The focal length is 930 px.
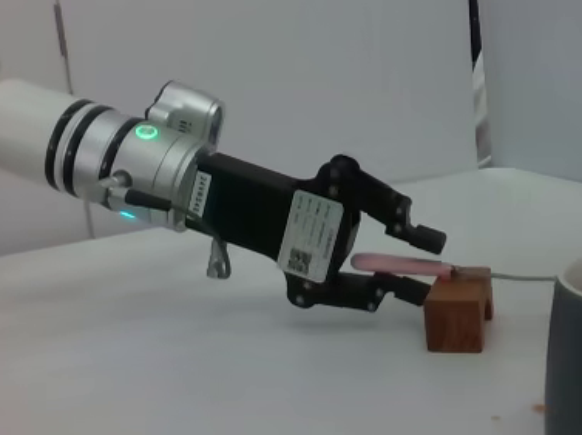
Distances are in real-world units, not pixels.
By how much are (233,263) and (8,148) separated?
0.217 meters

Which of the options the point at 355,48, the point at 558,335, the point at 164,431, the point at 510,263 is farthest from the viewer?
the point at 355,48

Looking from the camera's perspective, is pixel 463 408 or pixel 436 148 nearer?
pixel 463 408

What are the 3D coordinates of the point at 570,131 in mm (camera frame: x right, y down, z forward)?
(260, -80, 854)

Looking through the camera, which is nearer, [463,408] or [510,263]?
[463,408]

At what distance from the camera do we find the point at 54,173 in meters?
0.553

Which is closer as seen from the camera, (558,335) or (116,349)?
(558,335)

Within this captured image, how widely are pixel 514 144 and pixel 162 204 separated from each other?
1.639 ft

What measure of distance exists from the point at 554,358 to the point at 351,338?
0.218 m

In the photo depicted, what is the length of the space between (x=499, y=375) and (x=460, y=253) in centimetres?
22.3

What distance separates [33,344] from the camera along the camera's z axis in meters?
0.582

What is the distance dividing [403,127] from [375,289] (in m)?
0.417

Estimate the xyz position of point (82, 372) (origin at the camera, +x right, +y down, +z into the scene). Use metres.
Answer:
(-0.114, 0.085, 0.530)

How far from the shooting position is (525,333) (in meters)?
0.515

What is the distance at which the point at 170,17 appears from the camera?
0.829 m

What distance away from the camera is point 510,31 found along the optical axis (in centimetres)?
89.8

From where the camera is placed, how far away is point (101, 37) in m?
0.813

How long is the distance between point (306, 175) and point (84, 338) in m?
0.366

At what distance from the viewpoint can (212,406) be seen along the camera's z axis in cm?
46.5

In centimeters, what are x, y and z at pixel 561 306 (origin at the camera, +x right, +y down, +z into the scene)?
(9.3, 3.1, 32.0)

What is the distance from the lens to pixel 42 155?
0.551 meters

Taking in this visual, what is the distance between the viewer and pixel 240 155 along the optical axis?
0.877 metres

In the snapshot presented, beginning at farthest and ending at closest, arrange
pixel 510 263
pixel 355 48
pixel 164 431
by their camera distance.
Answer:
pixel 355 48
pixel 510 263
pixel 164 431
